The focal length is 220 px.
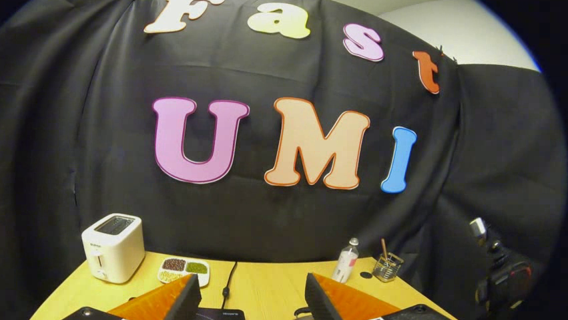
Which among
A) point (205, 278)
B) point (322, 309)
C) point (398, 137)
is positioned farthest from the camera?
point (398, 137)

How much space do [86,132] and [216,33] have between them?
1.954ft

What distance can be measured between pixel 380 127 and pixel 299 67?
0.372 metres

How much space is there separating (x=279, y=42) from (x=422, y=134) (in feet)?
2.324

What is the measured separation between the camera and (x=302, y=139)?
64.2 cm

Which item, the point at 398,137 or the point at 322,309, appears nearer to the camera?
the point at 322,309

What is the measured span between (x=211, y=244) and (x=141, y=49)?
2.704ft

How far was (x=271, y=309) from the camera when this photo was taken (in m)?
0.413

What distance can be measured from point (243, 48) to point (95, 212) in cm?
81.7

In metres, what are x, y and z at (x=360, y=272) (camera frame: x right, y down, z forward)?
(0.315, 0.470, 0.676)

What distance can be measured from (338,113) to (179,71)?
20.84 inches

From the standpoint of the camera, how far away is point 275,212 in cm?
65.9

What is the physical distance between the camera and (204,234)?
609 mm

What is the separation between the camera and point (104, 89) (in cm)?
50.2

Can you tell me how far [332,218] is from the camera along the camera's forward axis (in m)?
0.717

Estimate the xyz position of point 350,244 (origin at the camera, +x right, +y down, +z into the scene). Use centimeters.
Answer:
(21.8, 29.4, 60.3)

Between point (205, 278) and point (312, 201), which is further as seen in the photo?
point (312, 201)

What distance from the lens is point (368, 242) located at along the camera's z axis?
77.6 cm

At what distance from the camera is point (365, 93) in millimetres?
697

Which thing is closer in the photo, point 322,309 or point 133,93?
point 322,309

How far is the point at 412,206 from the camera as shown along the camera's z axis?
2.644 feet

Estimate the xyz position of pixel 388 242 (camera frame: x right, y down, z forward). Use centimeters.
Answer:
(48.6, 39.4, 81.0)

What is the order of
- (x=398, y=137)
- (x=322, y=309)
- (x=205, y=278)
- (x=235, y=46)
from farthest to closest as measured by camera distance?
1. (x=398, y=137)
2. (x=235, y=46)
3. (x=205, y=278)
4. (x=322, y=309)
